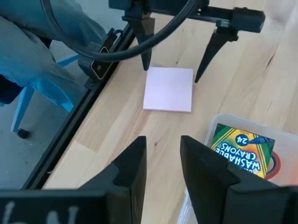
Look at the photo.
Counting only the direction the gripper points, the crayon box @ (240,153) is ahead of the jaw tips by 4.6in.
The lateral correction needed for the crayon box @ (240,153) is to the right.
